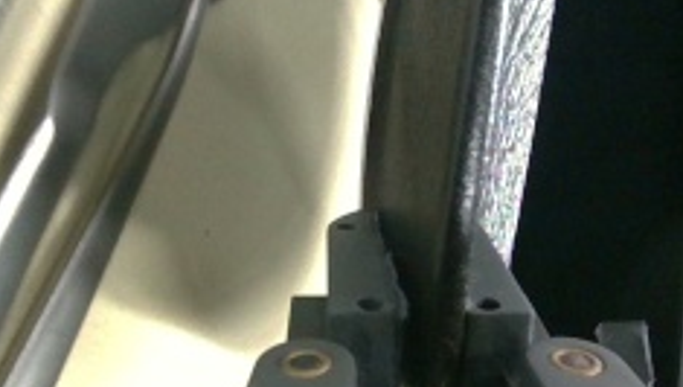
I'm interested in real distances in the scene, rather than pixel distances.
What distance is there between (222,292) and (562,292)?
3.568 feet

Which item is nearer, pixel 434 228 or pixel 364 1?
pixel 434 228

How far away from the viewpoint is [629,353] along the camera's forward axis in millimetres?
331

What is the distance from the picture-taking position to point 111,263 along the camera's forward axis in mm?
134

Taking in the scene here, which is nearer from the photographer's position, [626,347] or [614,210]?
[626,347]

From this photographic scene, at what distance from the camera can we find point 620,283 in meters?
1.13

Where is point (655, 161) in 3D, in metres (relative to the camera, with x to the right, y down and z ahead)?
(0.570, -0.057, 1.139)

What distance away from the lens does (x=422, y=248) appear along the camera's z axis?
0.09 meters

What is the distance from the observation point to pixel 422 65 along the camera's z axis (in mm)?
88

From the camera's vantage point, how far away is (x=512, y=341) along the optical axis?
0.254 ft

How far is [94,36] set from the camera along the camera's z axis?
12.0 cm

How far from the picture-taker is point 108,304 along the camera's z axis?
0.14 meters

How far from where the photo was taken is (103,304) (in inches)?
5.23

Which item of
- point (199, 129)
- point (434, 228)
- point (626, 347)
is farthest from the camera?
point (626, 347)

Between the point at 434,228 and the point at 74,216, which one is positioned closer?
the point at 434,228

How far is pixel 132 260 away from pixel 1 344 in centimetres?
3.5

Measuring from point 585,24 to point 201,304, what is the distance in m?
1.22

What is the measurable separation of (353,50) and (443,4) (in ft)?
0.59

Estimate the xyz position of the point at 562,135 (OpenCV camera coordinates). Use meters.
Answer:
(0.421, -0.110, 1.202)

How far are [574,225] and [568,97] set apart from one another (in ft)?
0.81

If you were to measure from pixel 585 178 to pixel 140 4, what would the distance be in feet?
3.79

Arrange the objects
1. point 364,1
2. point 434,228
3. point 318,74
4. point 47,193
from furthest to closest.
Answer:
point 364,1
point 318,74
point 47,193
point 434,228

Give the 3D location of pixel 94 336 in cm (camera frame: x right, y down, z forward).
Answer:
(-5.2, 3.0, 13.2)
